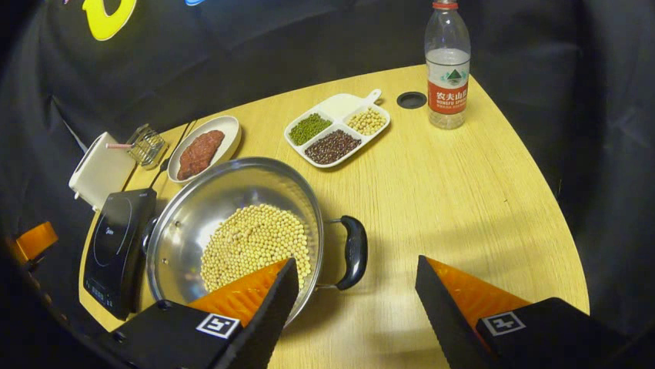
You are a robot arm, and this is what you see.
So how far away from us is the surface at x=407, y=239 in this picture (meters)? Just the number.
0.259

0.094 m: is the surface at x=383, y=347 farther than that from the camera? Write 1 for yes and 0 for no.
1

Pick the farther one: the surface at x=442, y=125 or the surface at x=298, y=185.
surface at x=442, y=125

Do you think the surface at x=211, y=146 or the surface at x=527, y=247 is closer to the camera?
surface at x=527, y=247

